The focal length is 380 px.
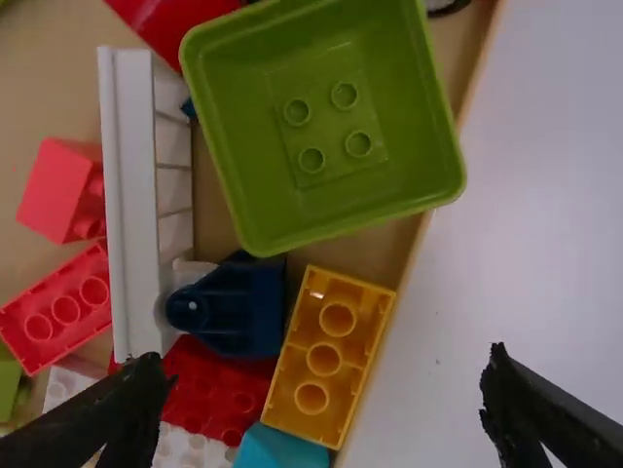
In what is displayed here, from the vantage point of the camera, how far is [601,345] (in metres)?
0.150

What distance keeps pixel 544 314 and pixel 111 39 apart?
0.206 m

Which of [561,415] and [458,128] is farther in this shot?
[458,128]

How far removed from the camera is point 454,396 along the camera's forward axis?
0.161 m

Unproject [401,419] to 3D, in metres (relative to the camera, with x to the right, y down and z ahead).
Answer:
(0.036, 0.079, 0.165)

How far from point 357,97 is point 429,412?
13.2 centimetres

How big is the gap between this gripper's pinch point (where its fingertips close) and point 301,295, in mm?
42

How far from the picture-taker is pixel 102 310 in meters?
0.155

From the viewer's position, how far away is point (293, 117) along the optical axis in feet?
0.403

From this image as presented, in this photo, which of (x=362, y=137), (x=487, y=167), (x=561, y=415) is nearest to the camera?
(x=561, y=415)

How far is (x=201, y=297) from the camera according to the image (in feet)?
0.414

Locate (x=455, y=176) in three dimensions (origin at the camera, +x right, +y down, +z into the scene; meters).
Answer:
(0.036, -0.016, 0.101)

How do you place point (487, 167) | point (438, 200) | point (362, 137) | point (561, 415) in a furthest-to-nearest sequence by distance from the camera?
point (487, 167)
point (362, 137)
point (438, 200)
point (561, 415)

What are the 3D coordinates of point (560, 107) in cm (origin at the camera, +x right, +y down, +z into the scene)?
(8.9, -4.8, 13.9)

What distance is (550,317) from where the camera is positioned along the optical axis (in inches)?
5.94

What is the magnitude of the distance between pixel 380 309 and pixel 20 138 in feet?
0.547

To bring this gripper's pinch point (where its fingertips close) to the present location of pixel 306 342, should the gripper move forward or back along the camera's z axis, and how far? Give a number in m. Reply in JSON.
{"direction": "forward", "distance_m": 0.043}

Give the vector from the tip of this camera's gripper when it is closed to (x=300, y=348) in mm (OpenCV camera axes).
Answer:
(-8, 6, 44)

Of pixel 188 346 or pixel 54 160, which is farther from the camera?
pixel 188 346

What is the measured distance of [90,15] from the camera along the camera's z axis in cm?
15.0

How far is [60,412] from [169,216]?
7.6 cm

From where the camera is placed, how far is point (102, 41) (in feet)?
0.497

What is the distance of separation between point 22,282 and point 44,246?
0.021m

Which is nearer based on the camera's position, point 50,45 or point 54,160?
point 54,160

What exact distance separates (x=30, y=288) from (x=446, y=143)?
16.8 cm

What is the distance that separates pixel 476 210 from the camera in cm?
14.8

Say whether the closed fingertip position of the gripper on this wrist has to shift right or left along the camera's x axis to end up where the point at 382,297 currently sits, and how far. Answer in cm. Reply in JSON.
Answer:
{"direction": "right", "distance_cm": 2.2}
